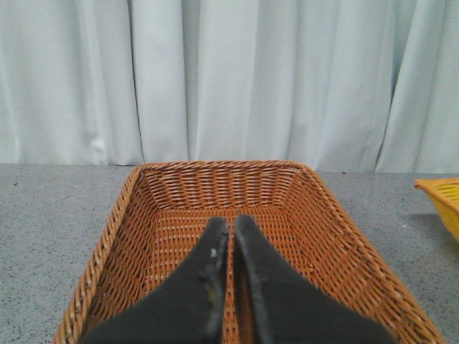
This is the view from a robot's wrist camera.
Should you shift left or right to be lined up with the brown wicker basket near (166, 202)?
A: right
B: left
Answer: B
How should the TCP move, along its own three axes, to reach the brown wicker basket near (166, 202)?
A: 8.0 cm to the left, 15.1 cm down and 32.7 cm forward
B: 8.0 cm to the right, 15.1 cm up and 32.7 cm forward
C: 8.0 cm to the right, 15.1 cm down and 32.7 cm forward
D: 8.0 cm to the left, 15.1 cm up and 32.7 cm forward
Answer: A
